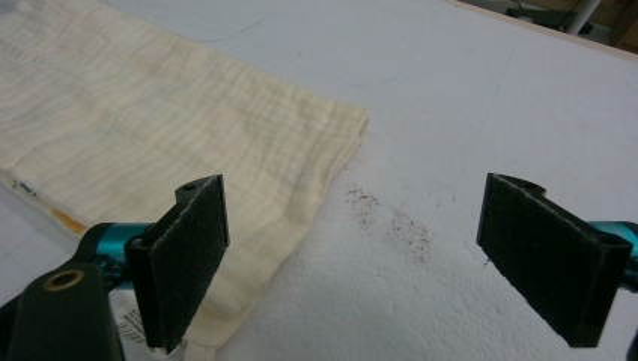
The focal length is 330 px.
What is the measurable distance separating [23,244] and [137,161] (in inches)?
2.39

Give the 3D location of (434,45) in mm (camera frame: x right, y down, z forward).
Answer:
(102, -118, 286)

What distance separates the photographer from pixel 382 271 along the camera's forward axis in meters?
0.15

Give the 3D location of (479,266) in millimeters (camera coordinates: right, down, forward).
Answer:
(76, 41, 153)

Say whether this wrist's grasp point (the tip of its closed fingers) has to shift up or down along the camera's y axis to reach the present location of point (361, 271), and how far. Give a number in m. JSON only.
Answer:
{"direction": "down", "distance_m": 0.035}

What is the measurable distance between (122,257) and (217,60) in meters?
0.21

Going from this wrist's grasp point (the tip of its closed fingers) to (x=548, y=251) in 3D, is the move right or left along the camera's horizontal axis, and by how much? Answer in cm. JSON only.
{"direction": "right", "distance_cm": 4.2}

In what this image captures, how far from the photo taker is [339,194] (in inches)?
6.88

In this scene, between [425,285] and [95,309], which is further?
[425,285]

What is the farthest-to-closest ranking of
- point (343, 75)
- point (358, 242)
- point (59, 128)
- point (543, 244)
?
1. point (343, 75)
2. point (59, 128)
3. point (358, 242)
4. point (543, 244)

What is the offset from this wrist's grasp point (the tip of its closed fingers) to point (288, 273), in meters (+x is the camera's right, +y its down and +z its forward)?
(-0.022, 0.035, 0.032)

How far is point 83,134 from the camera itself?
18.8 cm

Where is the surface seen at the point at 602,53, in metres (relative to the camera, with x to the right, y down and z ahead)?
(0.264, -0.118, 0.302)

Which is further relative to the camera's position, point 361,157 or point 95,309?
point 361,157

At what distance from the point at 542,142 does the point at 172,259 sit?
0.769ft

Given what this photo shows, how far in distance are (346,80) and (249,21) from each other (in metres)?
0.12

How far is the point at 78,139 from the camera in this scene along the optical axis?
7.32 inches

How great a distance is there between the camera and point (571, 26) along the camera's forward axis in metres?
1.50

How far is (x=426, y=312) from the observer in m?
0.14

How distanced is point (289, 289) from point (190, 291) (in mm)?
69

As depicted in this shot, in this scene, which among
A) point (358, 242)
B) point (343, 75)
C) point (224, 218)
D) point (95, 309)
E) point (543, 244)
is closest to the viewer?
point (95, 309)

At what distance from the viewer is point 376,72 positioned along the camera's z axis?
0.826ft

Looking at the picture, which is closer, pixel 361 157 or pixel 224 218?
pixel 224 218

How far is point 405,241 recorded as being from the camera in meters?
0.16

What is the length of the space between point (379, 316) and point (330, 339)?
0.075 ft

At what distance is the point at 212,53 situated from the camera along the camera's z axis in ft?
0.83

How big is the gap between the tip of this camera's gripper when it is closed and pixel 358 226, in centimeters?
5.4
